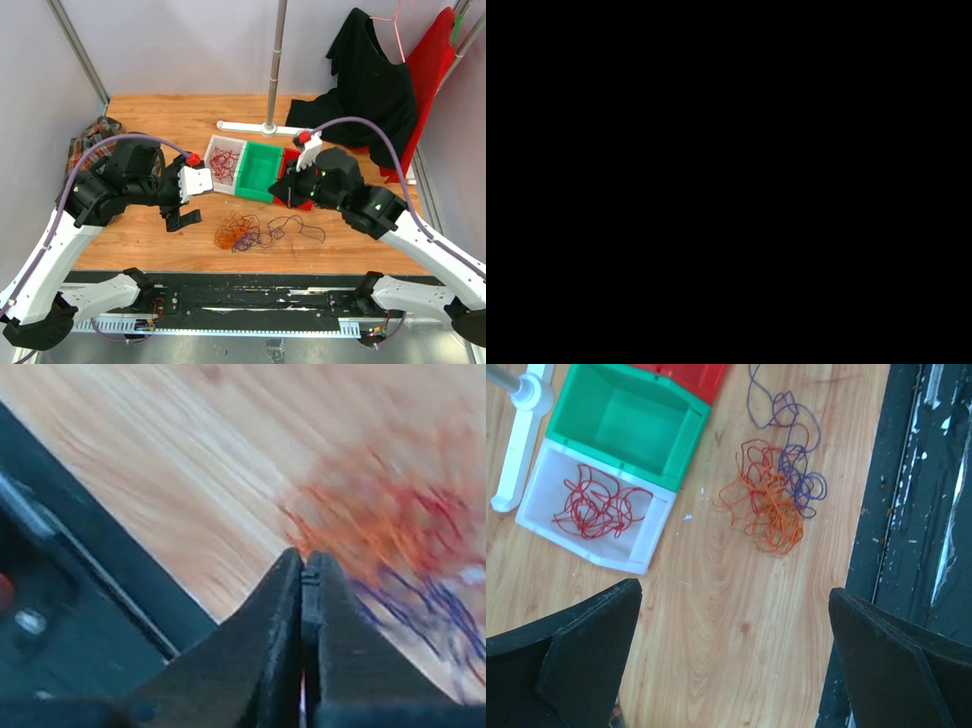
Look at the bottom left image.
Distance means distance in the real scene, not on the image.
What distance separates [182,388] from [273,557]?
13.4 cm

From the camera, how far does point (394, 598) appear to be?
16.68 inches

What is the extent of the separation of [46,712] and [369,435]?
0.42m

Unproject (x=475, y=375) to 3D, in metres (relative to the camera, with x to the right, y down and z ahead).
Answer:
(0.130, -0.094, 0.415)

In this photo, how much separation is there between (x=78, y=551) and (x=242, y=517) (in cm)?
13.2

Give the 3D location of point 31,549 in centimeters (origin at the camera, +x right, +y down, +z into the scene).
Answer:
(-14.2, 0.1, 55.6)

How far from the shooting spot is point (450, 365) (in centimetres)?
42.3

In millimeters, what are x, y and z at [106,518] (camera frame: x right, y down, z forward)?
(-90, -20, 541)

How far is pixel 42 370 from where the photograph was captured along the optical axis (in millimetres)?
582

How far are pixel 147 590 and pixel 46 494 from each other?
0.377 ft

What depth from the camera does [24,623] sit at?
55.0 cm

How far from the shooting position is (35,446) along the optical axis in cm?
58.4

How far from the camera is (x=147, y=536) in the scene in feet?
1.69

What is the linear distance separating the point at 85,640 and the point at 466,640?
9.81 inches

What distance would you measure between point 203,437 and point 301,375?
2.99 inches

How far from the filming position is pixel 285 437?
471 mm

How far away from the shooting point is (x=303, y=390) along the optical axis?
469 mm

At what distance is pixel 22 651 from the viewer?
54.8cm
